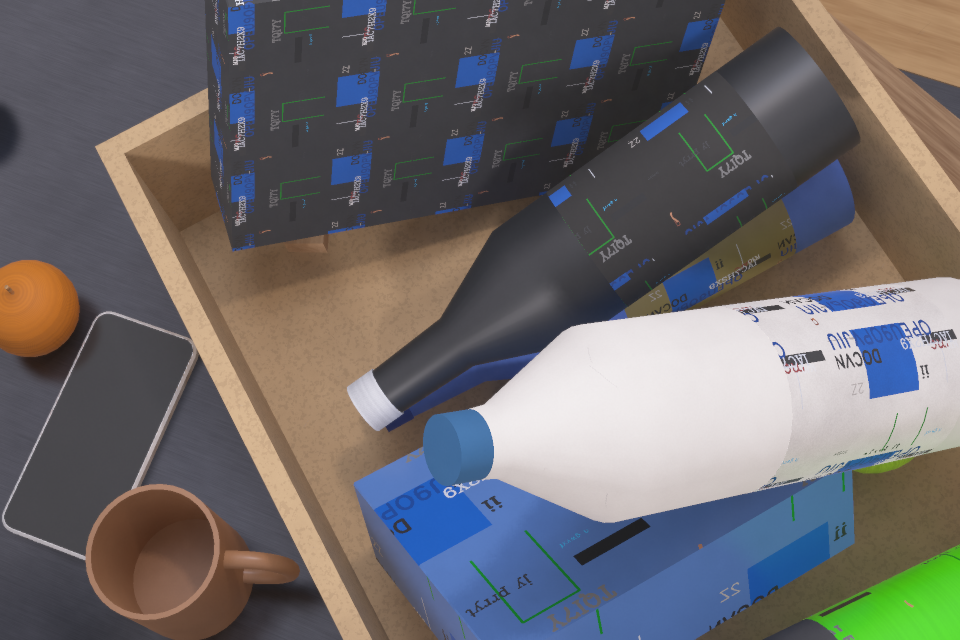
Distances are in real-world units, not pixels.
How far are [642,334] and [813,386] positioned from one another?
3.41 inches

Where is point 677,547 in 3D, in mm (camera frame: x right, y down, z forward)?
(96, 111, 769)

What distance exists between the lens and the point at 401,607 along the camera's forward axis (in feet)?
3.02

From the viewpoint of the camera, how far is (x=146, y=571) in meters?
0.94

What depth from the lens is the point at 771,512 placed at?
781 millimetres

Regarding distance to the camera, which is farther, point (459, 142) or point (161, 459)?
point (161, 459)

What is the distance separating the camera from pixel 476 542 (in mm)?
795

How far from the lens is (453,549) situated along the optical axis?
0.79m

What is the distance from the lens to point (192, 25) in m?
1.07

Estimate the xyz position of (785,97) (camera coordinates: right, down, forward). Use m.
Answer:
(0.155, -0.113, 0.802)

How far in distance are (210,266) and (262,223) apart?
117mm

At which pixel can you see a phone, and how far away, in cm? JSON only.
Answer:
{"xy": [100, 430], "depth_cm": 96.9}

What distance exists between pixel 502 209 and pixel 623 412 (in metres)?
0.36

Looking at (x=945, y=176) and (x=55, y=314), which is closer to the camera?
(x=945, y=176)

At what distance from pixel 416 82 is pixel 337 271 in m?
0.19

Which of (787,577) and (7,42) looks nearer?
(787,577)

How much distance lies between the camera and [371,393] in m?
0.85

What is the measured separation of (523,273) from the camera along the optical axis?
32.28 inches

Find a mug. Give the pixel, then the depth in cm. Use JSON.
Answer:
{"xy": [173, 560], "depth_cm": 94.1}
